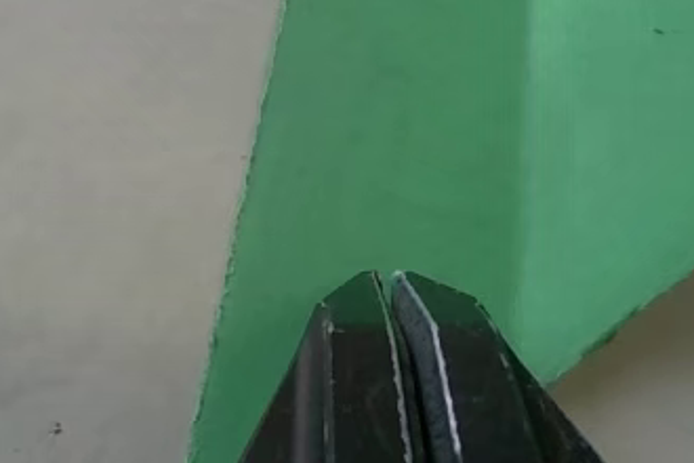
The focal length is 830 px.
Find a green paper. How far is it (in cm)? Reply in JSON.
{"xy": [543, 74], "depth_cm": 12.4}
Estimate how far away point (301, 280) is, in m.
0.103
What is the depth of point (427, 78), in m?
0.121
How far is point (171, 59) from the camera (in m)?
0.121
